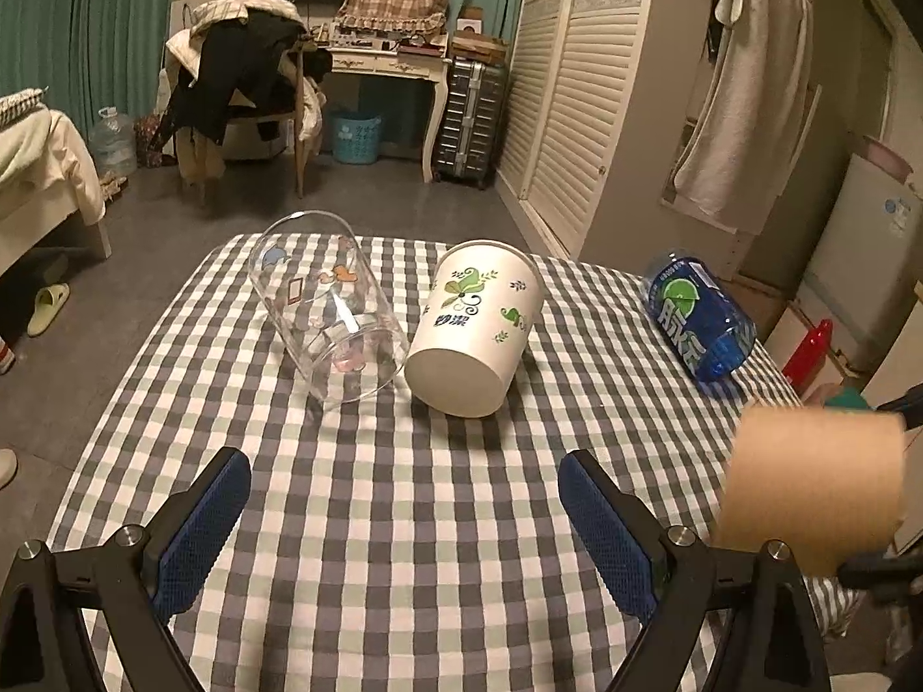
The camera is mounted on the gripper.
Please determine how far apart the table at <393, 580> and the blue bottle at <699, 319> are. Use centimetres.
roughly 28 cm
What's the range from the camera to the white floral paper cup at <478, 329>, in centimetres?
Looks like 19 cm.
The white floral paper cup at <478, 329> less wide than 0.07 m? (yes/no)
Yes.
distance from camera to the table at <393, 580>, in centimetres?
About 14 cm from the camera.
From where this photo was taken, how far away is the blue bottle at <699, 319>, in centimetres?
I'd estimate 25 cm.
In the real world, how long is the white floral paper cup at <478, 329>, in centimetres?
Somewhere around 10 cm.
